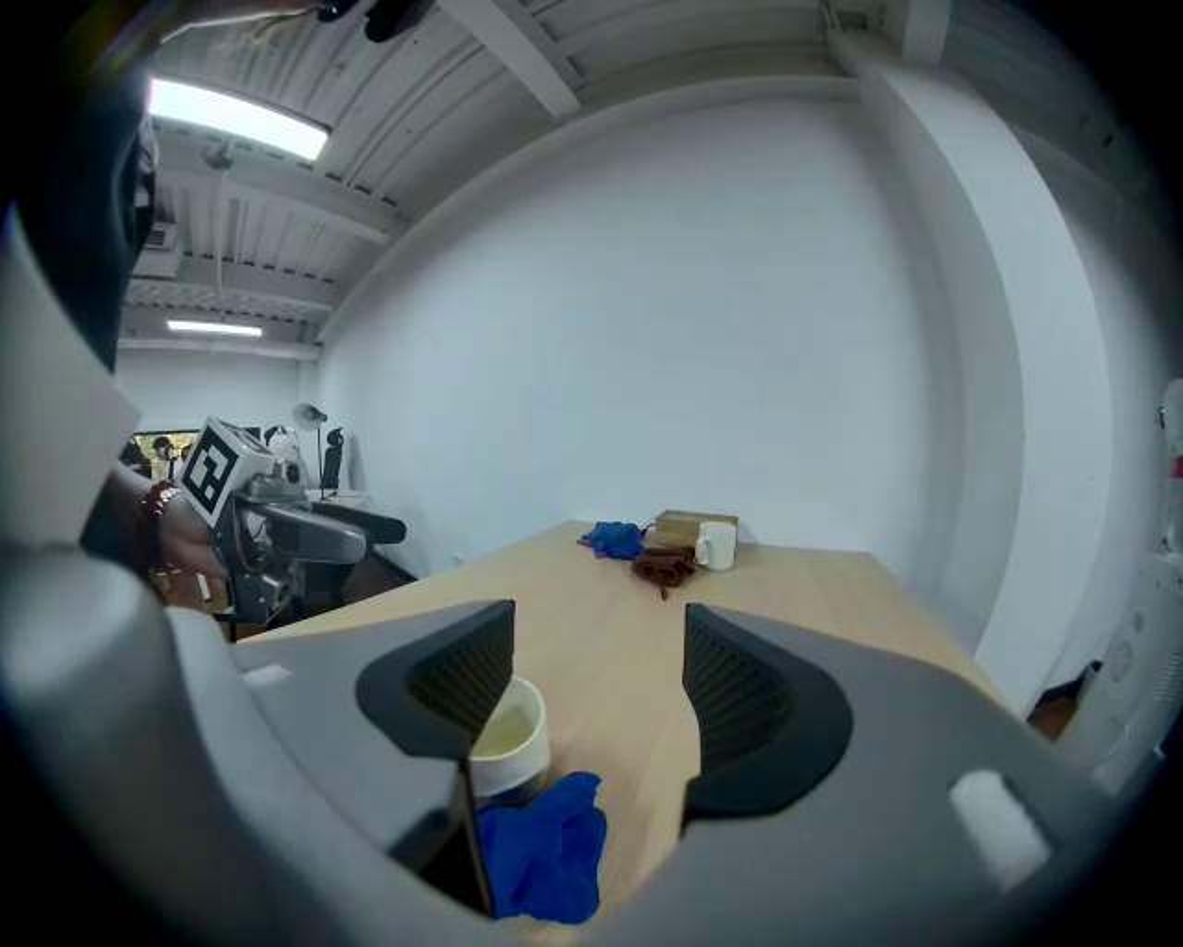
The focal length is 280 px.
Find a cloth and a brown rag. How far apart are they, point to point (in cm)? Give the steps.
Cloth: pixel (618, 541), depth: about 73.0 cm
Brown rag: pixel (662, 566), depth: about 55.8 cm
Offset across the image: about 8.1 cm
Depth offset = 73.0 - 55.8 = 17.2 cm
Straight-line distance = sqrt(offset across the image^2 + depth offset^2) = sqrt(8.1^2 + 17.2^2) = 19.0 cm
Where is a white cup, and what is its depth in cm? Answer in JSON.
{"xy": [716, 537], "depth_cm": 61.4}
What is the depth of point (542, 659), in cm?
33.9
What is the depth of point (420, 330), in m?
1.529
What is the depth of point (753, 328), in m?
0.731
